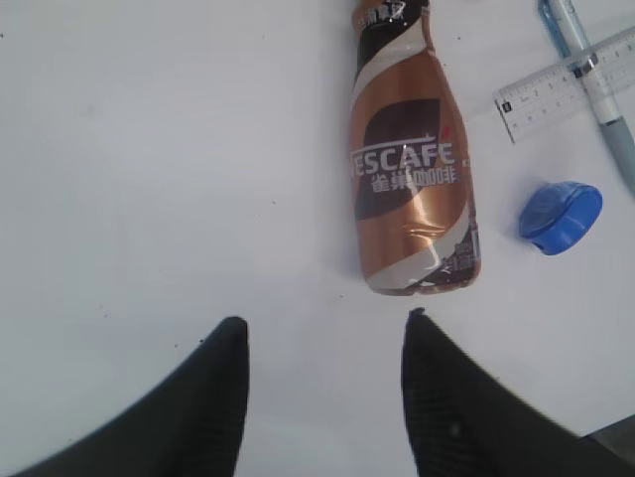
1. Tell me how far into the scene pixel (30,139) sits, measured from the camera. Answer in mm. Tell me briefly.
In this image, the depth of pixel (30,139) is roughly 243 mm.
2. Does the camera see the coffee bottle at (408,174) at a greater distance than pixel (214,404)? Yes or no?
Yes
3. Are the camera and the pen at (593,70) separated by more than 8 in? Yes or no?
Yes
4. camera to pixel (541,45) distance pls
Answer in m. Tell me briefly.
Pixel (541,45) has a depth from the camera of 0.279 m.
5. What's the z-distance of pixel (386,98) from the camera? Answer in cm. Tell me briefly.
The camera is separated from pixel (386,98) by 21.8 cm.
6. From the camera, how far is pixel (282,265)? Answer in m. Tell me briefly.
Pixel (282,265) lies at roughly 0.263 m from the camera.
